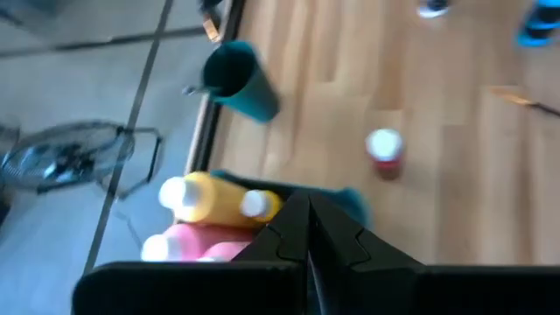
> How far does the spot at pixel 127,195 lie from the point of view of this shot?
Approx. 1646mm.
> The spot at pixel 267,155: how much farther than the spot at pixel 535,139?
Approx. 115mm.
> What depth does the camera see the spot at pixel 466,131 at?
Approx. 327mm.
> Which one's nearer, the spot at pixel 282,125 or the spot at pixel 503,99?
The spot at pixel 503,99.
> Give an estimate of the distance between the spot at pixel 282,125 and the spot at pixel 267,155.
Approx. 49mm.
